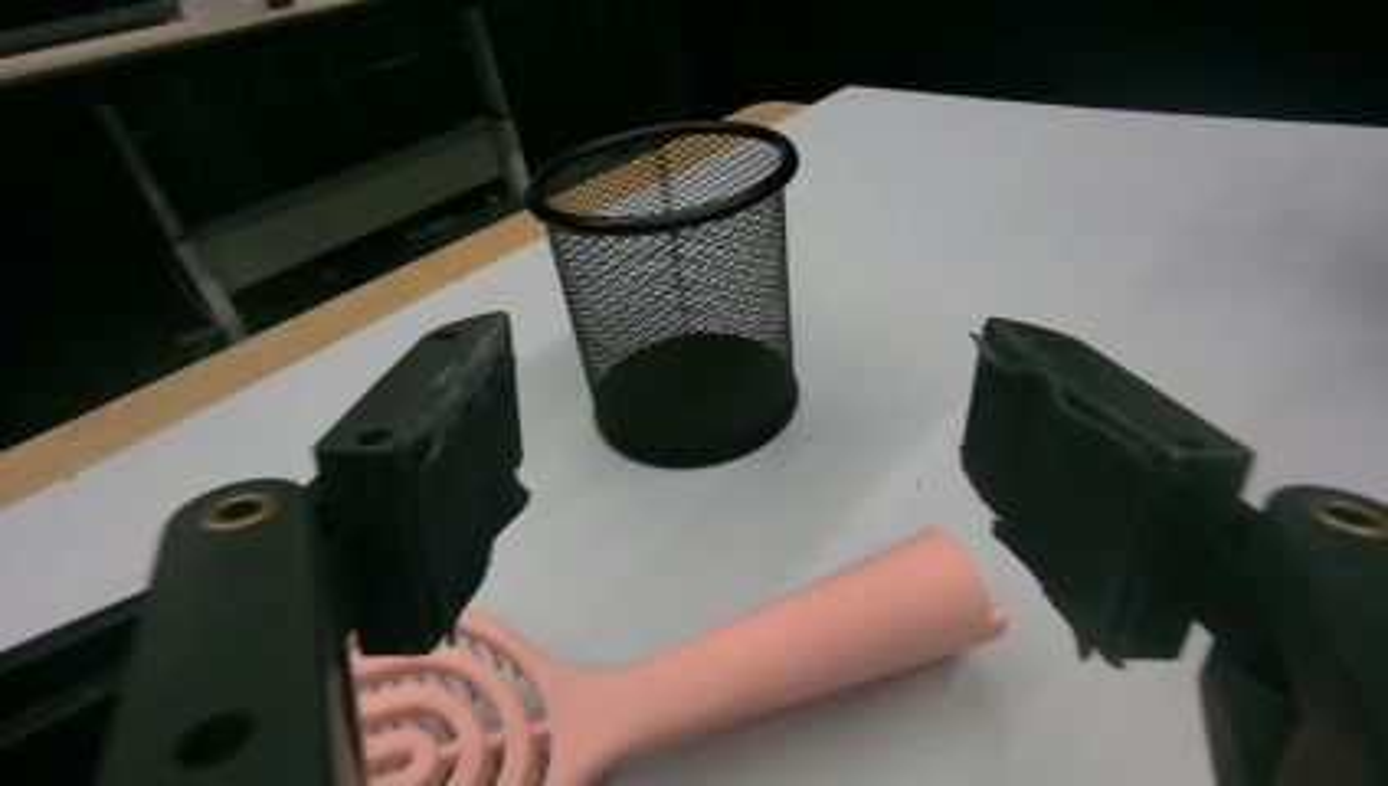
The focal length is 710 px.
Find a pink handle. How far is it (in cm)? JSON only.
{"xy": [905, 610], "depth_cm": 16.7}
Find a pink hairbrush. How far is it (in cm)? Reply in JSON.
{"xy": [482, 715], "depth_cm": 17.3}
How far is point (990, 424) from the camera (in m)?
0.098
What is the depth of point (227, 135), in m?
1.459
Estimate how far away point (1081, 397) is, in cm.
8.1
